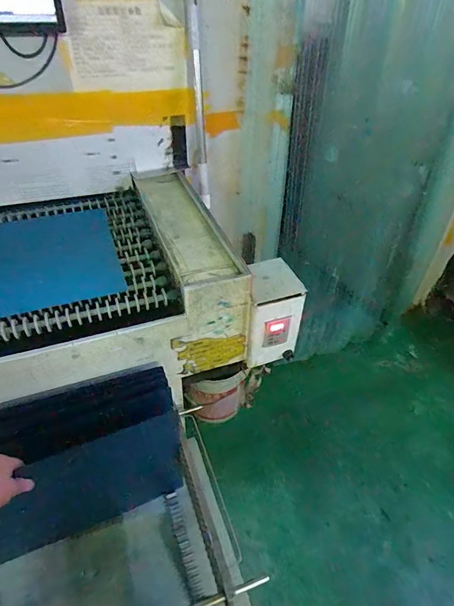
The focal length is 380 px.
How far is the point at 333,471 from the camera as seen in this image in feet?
5.103

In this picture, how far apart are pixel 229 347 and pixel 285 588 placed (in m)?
1.030

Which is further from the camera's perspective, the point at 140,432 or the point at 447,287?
the point at 447,287

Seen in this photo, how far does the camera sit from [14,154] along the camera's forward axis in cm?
99.0

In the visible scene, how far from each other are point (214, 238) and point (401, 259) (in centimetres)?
107.6

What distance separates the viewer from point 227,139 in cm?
114.3

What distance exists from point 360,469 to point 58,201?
148.1 centimetres

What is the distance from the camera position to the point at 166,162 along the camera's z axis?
44.79 inches

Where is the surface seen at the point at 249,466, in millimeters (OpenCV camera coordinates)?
(96, 710, 1658)

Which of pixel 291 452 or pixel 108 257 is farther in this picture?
pixel 291 452

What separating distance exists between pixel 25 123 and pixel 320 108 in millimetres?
823

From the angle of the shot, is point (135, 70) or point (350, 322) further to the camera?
point (350, 322)

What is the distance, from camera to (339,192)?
4.440ft

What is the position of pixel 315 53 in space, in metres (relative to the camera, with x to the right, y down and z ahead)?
(0.249, -0.702, 1.075)

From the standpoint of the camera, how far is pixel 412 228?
158.2 cm

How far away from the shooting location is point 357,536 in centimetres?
142.3

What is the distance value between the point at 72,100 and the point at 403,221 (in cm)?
125.9

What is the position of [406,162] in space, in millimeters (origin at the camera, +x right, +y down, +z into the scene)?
(633, -496, 1351)

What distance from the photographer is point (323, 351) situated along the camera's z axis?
72.62 inches

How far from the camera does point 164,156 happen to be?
1124 mm

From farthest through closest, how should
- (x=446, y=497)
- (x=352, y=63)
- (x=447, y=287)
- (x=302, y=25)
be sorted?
(x=447, y=287) → (x=446, y=497) → (x=352, y=63) → (x=302, y=25)

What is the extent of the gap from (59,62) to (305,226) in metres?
0.895

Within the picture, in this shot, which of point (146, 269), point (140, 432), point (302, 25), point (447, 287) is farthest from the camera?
point (447, 287)
